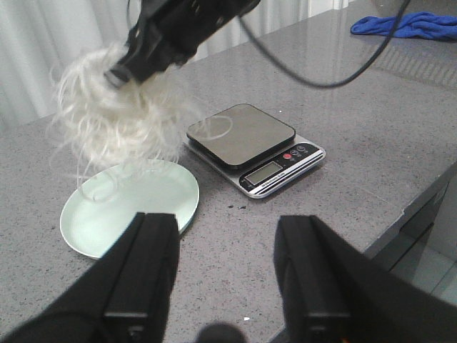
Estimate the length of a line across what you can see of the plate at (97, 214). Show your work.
Actual span ≈ 18.1 cm
Edge pixels: (60, 225), (197, 185)
Span in the image = sqrt((197 - 60)^2 + (225 - 185)^2) = 143 px
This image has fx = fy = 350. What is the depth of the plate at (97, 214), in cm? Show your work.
Depth = focal length * actual span / span in the image = 350 * 18.1 / 143 = 44.3 cm
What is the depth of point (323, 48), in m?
0.90
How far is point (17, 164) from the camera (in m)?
0.60
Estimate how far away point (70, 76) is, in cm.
34.2
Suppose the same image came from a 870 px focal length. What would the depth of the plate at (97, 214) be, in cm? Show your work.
Depth = focal length * actual span / span in the image = 870 * 18.1 / 143 = 110.1 cm
